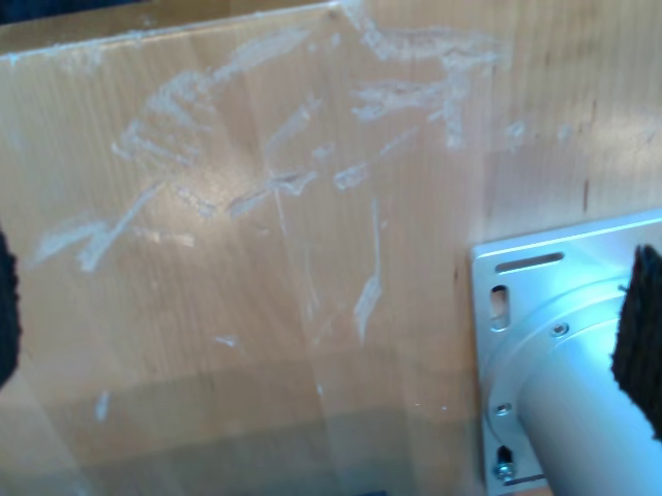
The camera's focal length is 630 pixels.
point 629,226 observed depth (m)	0.275
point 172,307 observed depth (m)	0.282
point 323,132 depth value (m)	0.243
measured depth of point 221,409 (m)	0.322
